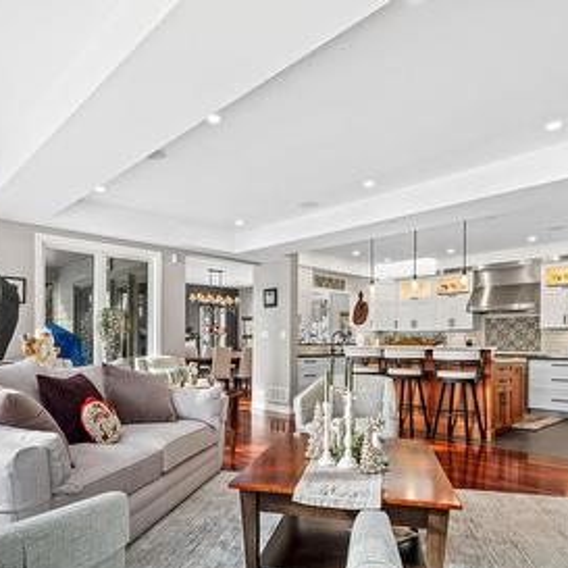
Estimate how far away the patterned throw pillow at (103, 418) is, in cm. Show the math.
Edges: (100, 400), (100, 443)
Real size ≈ 24.7 cm
Size in the image = 443 - 400 = 43 px
Focal length ≈ 500 px
Depth = focal length × real size / size in the image = 500 × 24.7 / 43 = 287.2 cm
